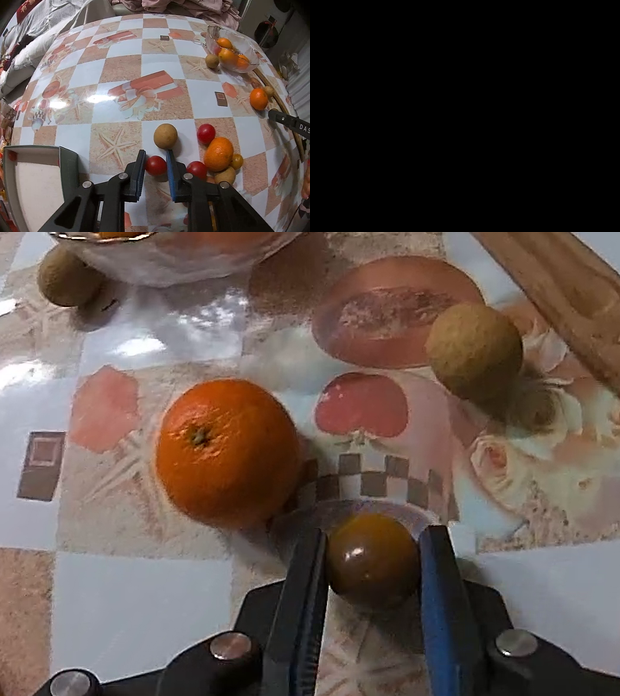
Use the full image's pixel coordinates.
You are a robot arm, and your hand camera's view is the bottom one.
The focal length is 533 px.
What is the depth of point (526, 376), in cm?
14.7
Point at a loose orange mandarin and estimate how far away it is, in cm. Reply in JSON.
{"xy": [226, 452], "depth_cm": 11.9}
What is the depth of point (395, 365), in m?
0.155
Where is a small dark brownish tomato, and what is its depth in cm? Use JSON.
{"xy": [370, 561], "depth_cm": 10.8}
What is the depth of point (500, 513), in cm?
13.4
